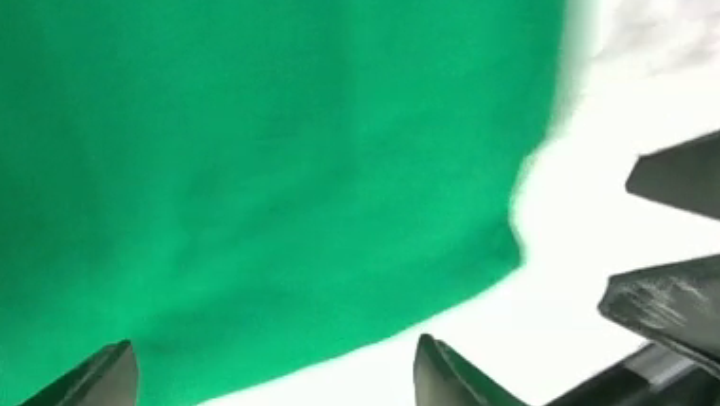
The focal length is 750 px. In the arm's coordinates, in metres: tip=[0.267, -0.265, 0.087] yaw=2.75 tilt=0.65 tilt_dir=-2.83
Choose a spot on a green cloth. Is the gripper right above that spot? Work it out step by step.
Green cloth: at (52, 82)
Where the gripper would land: (137, 223)
Gap right in the picture: about -0.018 m
Gap up in the picture: about 0.043 m
Picture right, in the arm's axes = (cos(yaw), sin(yaw)) = (cos(2.75), sin(2.75)) = (-0.924, 0.382)
Picture up, in the arm's axes = (-sin(yaw), cos(yaw)) = (-0.382, -0.924)
Move = gap right * picture right + gap up * picture up = -0.018 * (-0.924, 0.382) + 0.043 * (-0.382, -0.924) = (0.000, -0.047) m
Target = tip + move = (0.267, -0.265) + (0.000, -0.047) = (0.267, -0.312) m
Length of the move = sqrt(0.000^2 + (-0.047)^2) = 0.047 m
Lined up (within 0.02 m)? 0.047 >= 0.02, so no
